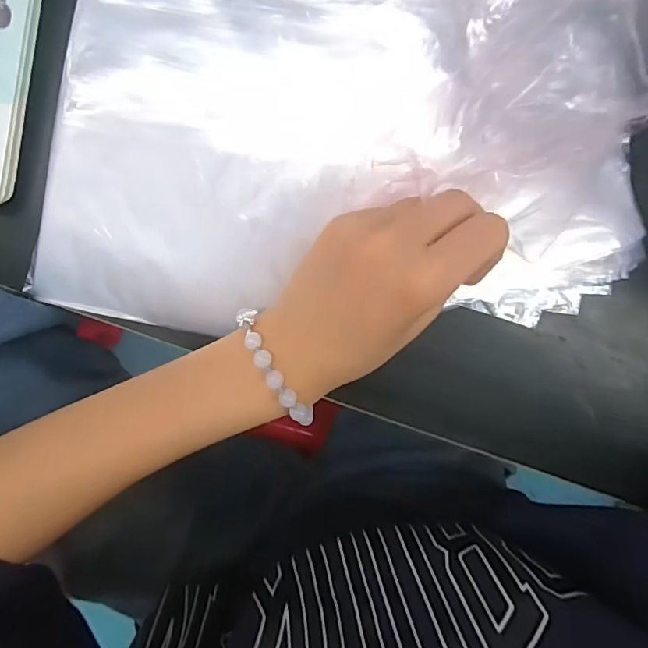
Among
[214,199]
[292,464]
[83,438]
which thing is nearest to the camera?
[83,438]

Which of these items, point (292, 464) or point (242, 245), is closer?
point (242, 245)

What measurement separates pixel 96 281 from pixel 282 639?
22.8cm

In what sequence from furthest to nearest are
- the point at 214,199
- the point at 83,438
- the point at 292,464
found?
the point at 292,464 → the point at 214,199 → the point at 83,438

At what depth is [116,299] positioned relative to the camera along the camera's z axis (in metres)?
0.287

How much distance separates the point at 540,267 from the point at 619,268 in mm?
43

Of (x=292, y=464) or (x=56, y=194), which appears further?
(x=292, y=464)

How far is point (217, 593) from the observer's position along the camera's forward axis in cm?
34.9

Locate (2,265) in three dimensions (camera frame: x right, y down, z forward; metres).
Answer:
(-0.231, -0.042, 0.291)

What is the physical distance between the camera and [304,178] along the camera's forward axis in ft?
0.815

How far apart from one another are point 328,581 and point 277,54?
316 millimetres

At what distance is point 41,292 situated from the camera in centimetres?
28.5

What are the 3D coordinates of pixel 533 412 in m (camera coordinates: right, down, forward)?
(0.126, 0.050, 0.327)

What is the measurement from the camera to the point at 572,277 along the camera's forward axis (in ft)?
1.008

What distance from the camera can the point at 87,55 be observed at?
242 millimetres

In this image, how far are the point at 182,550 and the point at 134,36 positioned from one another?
0.372 m

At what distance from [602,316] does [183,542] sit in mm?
334

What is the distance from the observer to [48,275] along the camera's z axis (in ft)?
0.926

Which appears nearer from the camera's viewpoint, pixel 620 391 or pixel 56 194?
pixel 56 194

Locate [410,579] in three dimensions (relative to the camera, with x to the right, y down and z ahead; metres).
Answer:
(0.046, 0.148, 0.316)

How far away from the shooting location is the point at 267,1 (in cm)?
24.3

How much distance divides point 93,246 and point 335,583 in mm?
258

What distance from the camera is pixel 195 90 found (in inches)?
9.55
